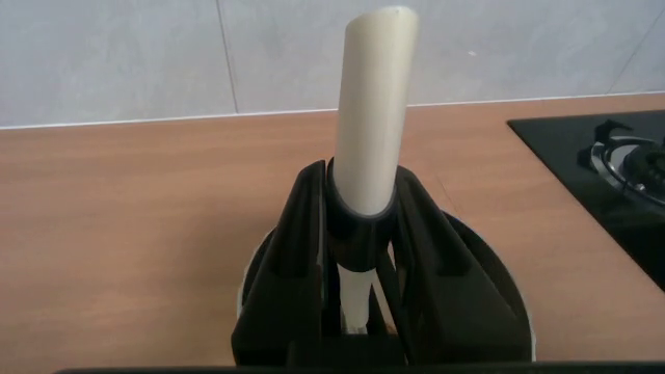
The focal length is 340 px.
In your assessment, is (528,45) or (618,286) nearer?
(618,286)

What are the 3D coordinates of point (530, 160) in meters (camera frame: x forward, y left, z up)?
(0.542, -0.322, 0.047)

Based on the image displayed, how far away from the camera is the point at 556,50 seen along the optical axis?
2.000 feet

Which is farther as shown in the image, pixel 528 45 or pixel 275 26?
pixel 528 45

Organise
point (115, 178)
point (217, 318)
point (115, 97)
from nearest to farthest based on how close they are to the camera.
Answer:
point (217, 318), point (115, 178), point (115, 97)

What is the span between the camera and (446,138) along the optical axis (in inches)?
22.43

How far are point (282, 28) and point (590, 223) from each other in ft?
1.697

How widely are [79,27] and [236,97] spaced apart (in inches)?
9.07

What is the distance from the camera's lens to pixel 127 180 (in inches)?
17.32

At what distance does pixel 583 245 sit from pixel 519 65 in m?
0.362

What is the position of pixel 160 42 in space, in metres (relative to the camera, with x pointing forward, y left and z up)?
(0.493, 0.254, 0.218)

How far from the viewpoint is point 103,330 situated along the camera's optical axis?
0.980 feet

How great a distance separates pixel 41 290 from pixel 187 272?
0.449ft

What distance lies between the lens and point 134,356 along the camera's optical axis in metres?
0.285

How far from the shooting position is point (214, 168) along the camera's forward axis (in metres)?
0.469

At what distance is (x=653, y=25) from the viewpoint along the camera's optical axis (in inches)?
23.94

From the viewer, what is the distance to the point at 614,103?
696 millimetres

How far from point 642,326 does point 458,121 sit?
393 mm

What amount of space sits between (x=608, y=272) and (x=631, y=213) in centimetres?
13.3

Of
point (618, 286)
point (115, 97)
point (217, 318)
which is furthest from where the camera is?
point (115, 97)

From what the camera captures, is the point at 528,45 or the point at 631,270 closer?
the point at 631,270

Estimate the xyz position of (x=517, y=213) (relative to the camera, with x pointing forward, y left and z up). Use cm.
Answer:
(45.1, -25.1, -3.2)

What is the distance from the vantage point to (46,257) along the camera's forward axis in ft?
1.143
